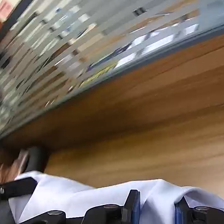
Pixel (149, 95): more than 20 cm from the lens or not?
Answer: Yes
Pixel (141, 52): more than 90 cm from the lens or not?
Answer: No
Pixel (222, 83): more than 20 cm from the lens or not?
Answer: Yes
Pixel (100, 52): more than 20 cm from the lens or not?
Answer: Yes
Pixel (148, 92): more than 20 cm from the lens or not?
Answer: Yes
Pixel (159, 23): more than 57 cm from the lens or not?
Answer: No
